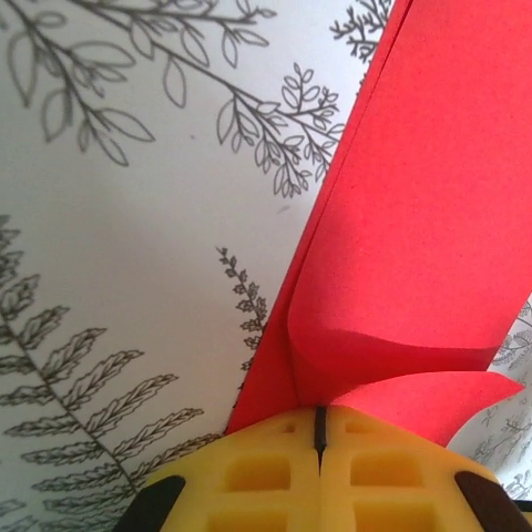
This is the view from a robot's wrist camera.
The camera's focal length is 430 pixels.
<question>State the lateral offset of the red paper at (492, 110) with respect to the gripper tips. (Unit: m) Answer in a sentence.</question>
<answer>To be in line with the red paper at (492, 110), the fingertips should slide 0.038 m to the right.</answer>
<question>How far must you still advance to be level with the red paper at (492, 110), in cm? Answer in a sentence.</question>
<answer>Projected onto the approach axis, the distance from the fingertips to the red paper at (492, 110) comes to 3.0 cm.</answer>
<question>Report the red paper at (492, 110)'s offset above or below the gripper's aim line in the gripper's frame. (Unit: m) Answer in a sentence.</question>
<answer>In the gripper frame, the vertical correction needed to align with the red paper at (492, 110) is 0.062 m up.</answer>
